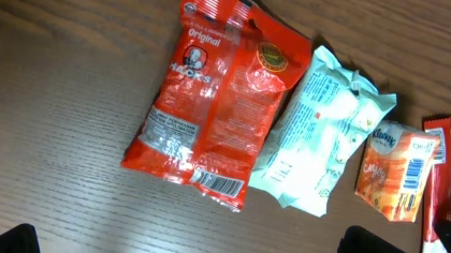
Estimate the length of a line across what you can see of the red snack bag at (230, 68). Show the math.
Real span: about 15.0 cm
Edge pixels: (186, 184), (255, 6)
Span in pixels = sqrt((255 - 186)^2 + (184 - 6)^2) = 191 px
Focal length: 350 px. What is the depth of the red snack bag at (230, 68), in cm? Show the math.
Distance = focal length * real span / span in pixels = 350 * 15.0 / 191 = 27.5 cm
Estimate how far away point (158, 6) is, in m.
0.278
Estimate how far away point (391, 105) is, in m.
0.288
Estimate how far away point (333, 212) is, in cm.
33.2
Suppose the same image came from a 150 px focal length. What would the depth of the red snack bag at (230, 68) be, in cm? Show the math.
Distance = focal length * real span / span in pixels = 150 * 15.0 / 191 = 11.8 cm
